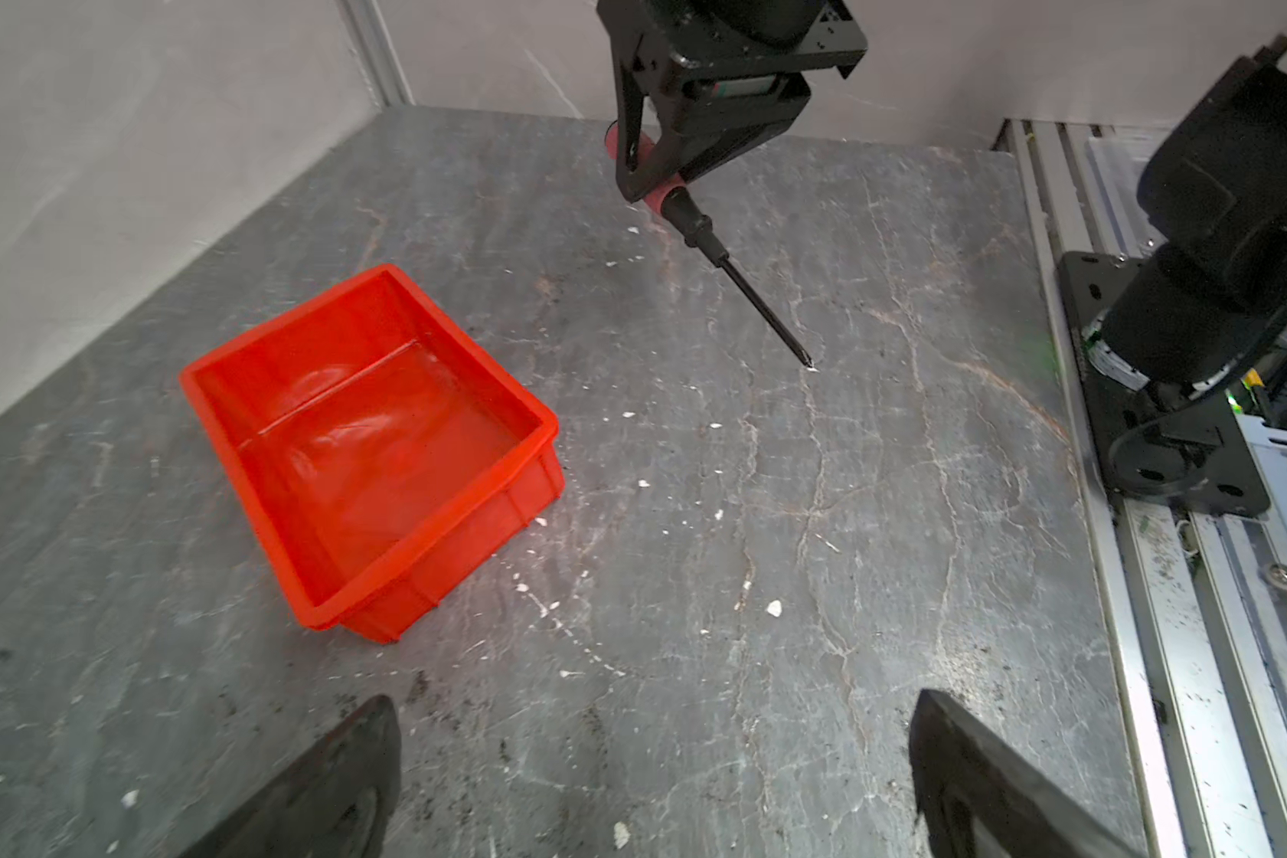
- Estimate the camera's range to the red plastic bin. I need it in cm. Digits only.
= 33.2
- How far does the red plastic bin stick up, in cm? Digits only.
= 6.3
